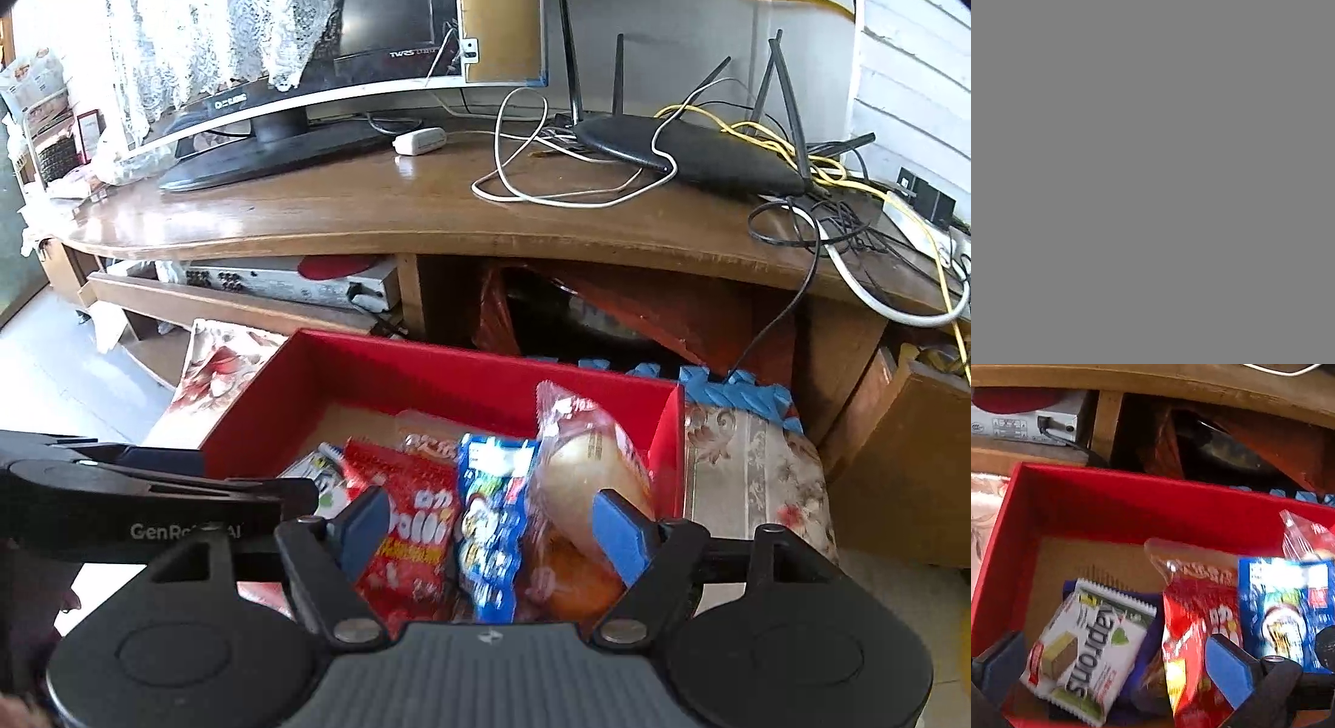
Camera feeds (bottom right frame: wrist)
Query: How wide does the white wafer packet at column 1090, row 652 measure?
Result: 6.0 centimetres
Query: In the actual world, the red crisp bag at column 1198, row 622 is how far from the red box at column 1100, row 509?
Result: 12.5 centimetres
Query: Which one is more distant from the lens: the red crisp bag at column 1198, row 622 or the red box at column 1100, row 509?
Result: The red box
